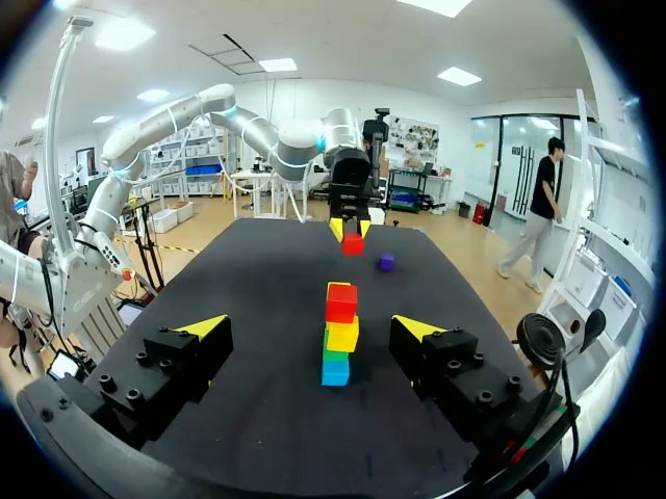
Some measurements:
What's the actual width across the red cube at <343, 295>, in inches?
It measures about 1.2 in.
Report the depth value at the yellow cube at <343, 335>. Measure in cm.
Looks like 20.8 cm.
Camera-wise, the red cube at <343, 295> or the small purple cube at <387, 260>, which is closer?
Going with the red cube.
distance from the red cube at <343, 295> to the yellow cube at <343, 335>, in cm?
It comes to 4.1 cm.
